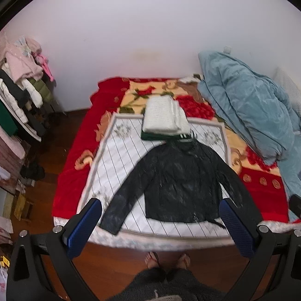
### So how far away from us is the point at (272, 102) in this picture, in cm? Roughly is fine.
roughly 61 centimetres

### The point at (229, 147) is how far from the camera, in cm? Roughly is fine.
roughly 87 centimetres

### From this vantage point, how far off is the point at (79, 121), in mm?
roughly 1690 millimetres

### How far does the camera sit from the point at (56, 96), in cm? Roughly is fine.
roughly 156 centimetres

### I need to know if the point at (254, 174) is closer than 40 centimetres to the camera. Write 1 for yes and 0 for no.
0

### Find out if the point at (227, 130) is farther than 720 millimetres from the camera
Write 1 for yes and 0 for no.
1

